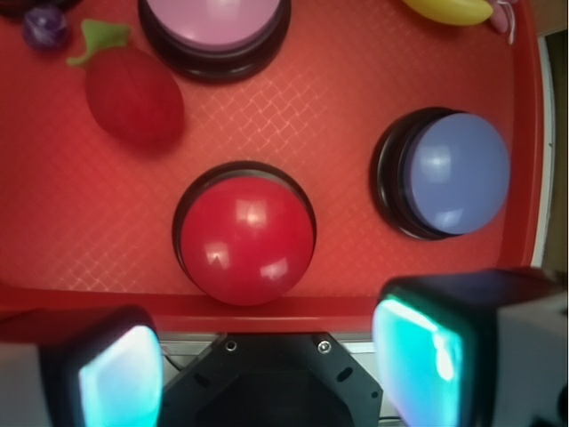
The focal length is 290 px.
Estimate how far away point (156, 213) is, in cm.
17.8
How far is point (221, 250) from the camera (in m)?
0.147
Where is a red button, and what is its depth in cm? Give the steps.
Position in the image: (247, 233)
Opposite edges: (179, 237), (314, 237)
Size in the image = 314 - 179 = 135 px
Real size ≈ 7.1 cm
Depth = focal length × real size / size in the image = 290 × 7.1 / 135 = 15.3 cm
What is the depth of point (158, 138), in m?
0.145
